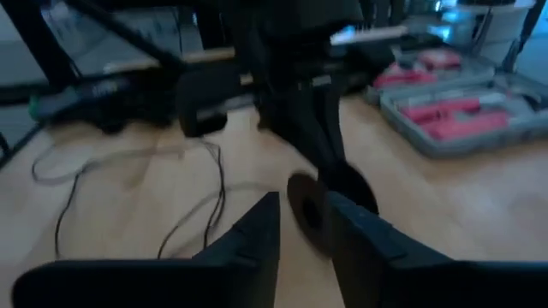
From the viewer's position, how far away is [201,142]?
371 millimetres

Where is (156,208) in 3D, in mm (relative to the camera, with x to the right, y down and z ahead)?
(-122, 54, 285)

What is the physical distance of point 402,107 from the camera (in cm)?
35.5

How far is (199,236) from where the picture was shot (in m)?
0.253

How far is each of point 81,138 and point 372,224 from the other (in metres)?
0.457

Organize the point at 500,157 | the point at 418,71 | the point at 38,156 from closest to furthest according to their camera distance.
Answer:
1. the point at 500,157
2. the point at 38,156
3. the point at 418,71

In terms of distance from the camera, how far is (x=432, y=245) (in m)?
0.225

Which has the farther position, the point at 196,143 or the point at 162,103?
the point at 162,103

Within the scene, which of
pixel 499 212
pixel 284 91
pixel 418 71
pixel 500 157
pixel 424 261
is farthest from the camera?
pixel 418 71

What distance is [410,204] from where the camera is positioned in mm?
261

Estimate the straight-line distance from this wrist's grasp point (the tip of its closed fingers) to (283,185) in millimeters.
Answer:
187

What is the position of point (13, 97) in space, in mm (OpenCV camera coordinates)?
(-482, -107, 509)

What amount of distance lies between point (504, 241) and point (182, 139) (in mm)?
362

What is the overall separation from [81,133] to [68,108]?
2.05 inches

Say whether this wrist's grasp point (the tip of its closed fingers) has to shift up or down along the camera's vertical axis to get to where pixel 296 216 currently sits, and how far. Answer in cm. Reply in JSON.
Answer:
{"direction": "down", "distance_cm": 3.6}

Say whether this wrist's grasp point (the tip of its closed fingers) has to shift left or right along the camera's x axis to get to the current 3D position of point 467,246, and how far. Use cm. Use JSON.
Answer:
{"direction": "right", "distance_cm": 14.3}

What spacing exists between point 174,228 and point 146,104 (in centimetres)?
24.2

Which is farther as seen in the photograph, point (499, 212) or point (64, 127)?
point (64, 127)

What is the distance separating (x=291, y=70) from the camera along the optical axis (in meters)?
0.206

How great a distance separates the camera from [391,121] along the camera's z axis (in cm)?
35.7

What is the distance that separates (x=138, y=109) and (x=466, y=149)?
17.22 inches

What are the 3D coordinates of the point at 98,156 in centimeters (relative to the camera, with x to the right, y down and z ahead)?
(-23.4, 0.1, 36.8)

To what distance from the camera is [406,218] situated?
0.249m

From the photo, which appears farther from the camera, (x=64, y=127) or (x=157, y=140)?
(x=64, y=127)

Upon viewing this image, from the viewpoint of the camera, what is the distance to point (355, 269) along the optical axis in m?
0.075

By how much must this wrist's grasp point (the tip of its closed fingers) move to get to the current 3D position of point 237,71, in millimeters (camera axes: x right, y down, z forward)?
(-37, -76, 84)

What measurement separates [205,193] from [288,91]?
6.10 inches
